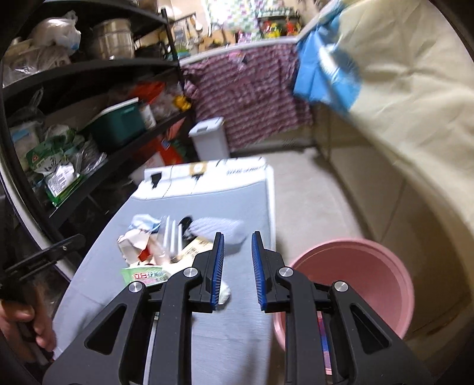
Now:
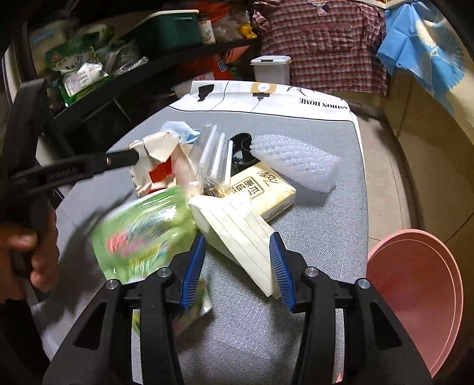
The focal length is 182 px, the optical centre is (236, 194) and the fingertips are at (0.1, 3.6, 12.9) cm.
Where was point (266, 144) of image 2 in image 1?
[199, 226]
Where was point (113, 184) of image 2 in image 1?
[109, 265]
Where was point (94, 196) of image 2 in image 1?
[95, 275]
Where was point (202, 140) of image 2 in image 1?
[162, 228]
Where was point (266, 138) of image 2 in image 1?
[198, 221]
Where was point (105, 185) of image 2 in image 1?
[103, 267]
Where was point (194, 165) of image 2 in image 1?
[161, 247]
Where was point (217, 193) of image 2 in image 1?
[177, 259]
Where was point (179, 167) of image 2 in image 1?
[153, 248]
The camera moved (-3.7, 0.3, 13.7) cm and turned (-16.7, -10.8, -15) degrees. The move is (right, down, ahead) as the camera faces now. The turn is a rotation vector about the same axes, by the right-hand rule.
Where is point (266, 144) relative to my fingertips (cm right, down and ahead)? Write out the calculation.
Match in image 1: (199, 226)
Lens distortion: too large to triangulate
Depth ≈ 17.4 cm
Right of the camera ≈ 3.0 cm
Down from the camera ≈ -4.9 cm
Offset = (right, down, depth) - fingertips = (3.0, -4.9, 17.4) - (0.1, 3.6, 12.9) = (2.9, -8.5, 4.5) cm
Would the fingertips close on that exact spot? no
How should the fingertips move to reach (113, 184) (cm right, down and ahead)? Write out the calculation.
Match in image 1: (109, 265)
Lens distortion: too large to triangulate
Depth ≈ 24.8 cm
Right of the camera ≈ -20.2 cm
Down from the camera ≈ -1.7 cm
Offset = (right, down, depth) - fingertips = (-20.2, -1.7, 24.8) - (0.1, 3.6, 12.9) = (-20.3, -5.3, 11.9) cm
Would the fingertips close on that exact spot? no
